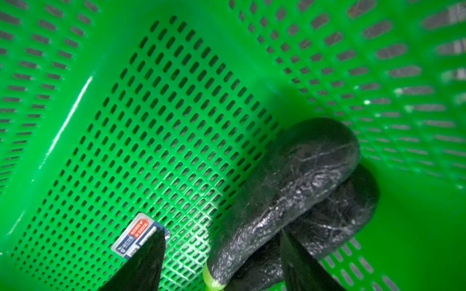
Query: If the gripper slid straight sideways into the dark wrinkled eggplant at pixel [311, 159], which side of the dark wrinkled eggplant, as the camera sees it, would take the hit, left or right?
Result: Left
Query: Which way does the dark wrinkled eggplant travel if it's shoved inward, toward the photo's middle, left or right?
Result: Left
